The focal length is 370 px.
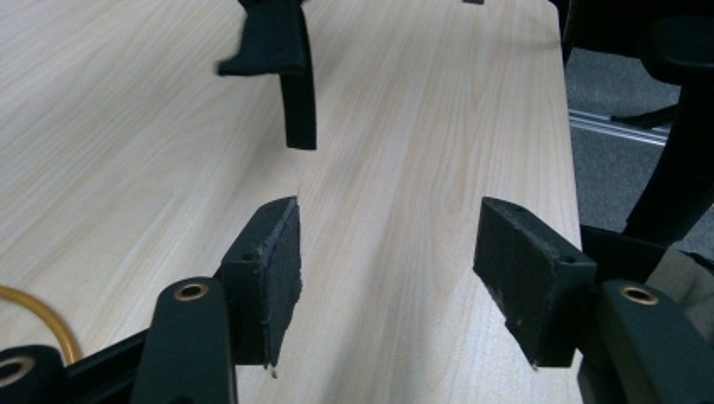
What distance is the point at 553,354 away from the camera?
7.4 centimetres

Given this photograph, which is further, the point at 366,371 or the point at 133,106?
the point at 133,106

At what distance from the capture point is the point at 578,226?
20.9 centimetres

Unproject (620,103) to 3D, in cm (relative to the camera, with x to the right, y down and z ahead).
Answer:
(99.5, -37.4, 137.0)

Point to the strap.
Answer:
(290, 76)

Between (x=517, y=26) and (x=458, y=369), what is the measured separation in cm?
32.3

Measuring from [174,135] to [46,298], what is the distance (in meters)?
0.117

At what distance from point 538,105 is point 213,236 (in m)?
0.246

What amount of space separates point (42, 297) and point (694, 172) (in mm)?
555

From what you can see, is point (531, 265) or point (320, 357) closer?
point (531, 265)

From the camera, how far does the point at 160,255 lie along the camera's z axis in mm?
190

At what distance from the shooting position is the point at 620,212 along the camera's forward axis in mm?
1052

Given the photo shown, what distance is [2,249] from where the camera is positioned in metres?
0.188

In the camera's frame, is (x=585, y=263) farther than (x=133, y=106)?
No

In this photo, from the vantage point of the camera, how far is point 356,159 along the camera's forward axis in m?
0.235

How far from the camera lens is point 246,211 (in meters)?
0.208

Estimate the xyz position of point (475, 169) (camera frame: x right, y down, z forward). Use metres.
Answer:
(0.076, -0.021, 0.233)

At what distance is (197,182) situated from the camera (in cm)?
21.9
